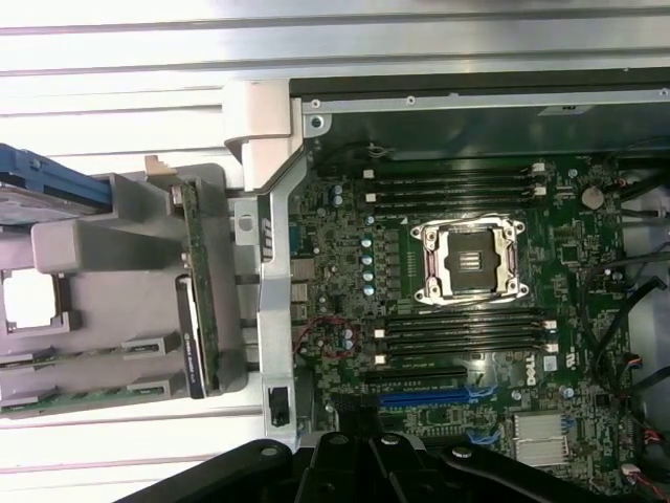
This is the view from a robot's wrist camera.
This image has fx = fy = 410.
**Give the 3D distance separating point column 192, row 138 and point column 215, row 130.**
23 millimetres

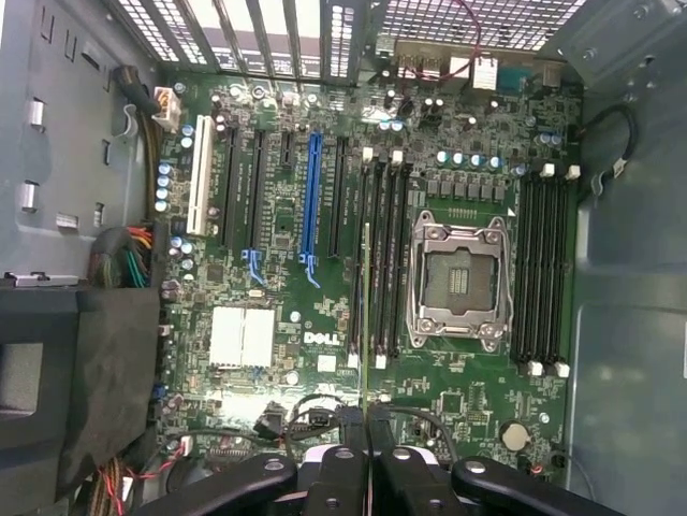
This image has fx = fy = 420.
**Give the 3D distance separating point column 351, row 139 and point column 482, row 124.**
103 millimetres

